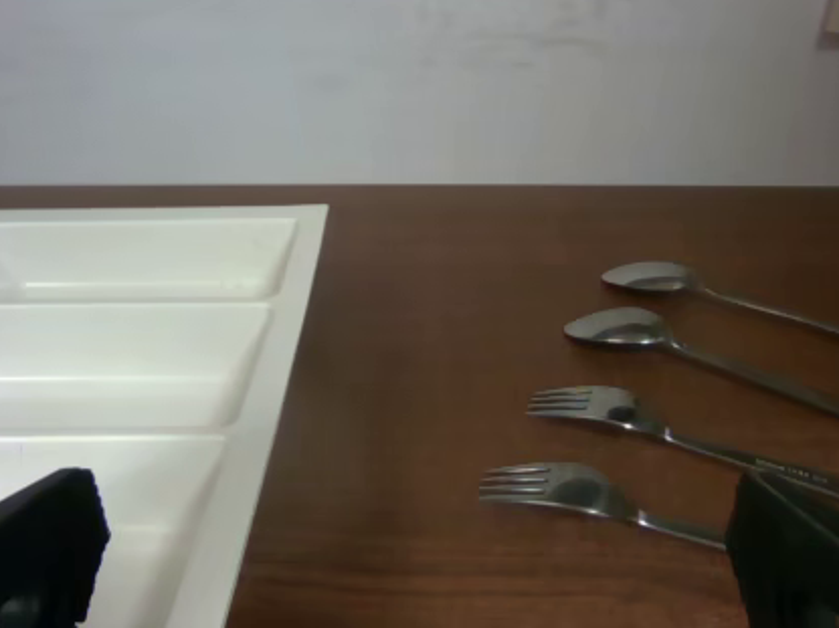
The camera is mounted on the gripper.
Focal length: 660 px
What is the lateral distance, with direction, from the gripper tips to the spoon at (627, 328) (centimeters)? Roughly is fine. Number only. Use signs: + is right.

+13

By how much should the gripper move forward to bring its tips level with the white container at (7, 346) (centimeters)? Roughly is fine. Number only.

25

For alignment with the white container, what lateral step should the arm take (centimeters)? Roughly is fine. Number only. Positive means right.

-24

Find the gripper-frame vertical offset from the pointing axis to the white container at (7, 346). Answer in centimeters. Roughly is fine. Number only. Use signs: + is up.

-13

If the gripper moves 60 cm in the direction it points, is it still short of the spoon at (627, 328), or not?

No

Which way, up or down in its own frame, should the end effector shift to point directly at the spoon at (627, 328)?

down

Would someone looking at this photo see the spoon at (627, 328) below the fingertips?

No

